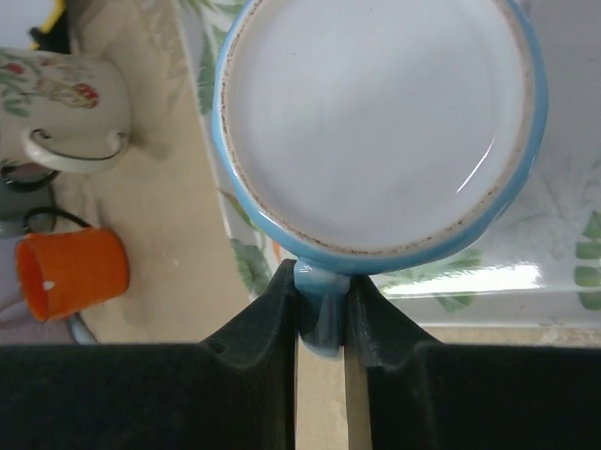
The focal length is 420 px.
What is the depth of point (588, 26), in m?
0.17
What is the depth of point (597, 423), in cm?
3.1
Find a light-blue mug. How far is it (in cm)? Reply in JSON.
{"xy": [379, 121], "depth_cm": 9.7}
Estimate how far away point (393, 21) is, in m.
0.10
